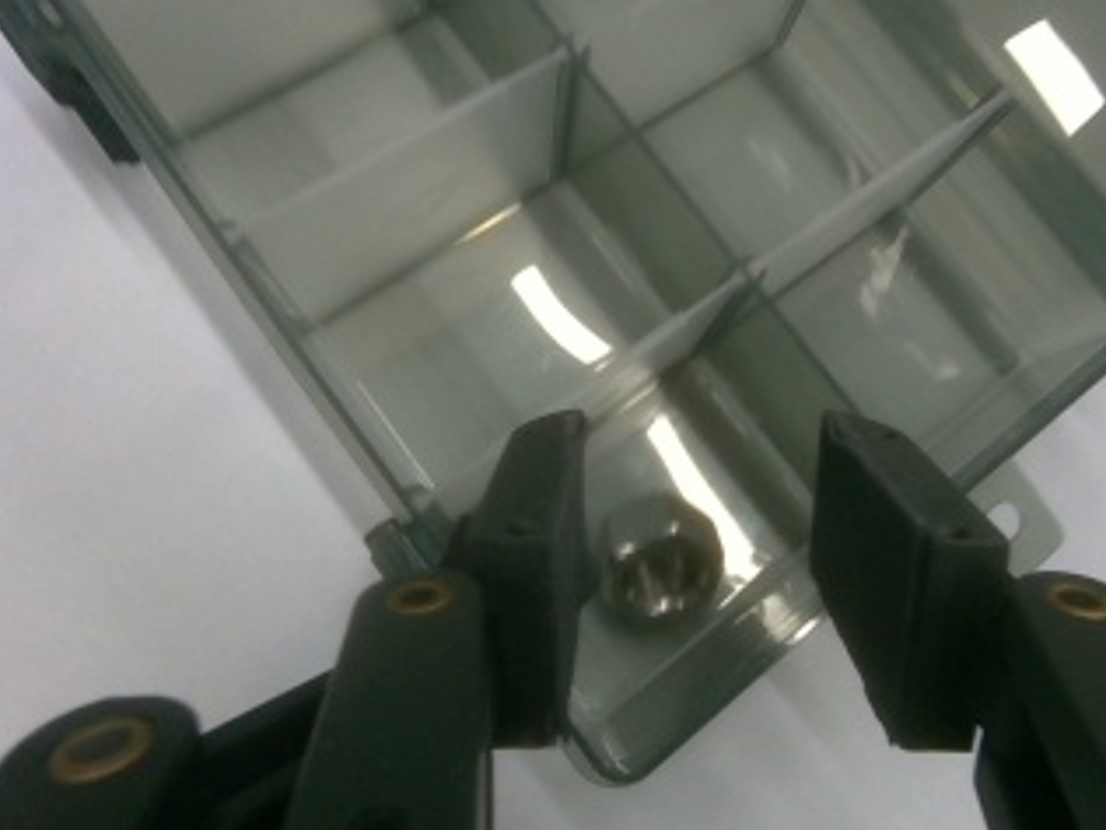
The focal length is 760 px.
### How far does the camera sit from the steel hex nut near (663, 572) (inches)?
5.6 inches

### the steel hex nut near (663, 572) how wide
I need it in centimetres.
2.1 centimetres

